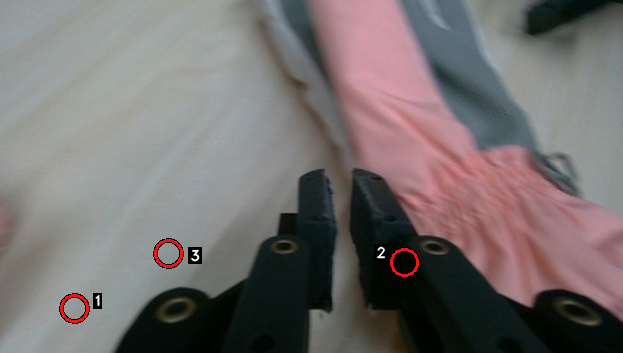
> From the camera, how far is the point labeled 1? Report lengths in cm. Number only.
11.4
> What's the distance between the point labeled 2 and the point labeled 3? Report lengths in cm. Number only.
9.4
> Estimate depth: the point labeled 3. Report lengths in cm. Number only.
12.5
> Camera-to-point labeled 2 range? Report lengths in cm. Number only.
7.5
